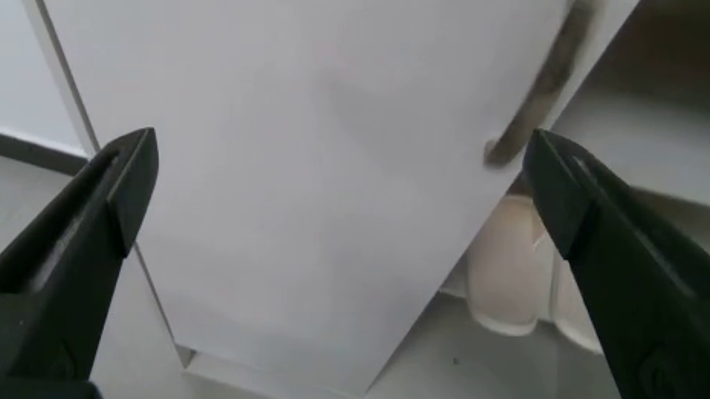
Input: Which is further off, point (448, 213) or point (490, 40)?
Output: Point (448, 213)
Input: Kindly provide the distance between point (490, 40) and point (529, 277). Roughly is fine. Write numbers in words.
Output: Four hundred one millimetres
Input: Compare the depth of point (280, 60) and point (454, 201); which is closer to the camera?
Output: Point (280, 60)
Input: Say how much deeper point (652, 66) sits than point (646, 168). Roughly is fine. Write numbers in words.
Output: Sixty-three millimetres
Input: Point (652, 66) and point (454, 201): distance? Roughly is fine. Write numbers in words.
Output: Two hundred fifty-eight millimetres
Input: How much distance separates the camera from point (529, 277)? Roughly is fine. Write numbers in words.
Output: Five hundred seventy-seven millimetres
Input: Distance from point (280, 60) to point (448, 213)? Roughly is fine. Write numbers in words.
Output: One hundred fifty-three millimetres
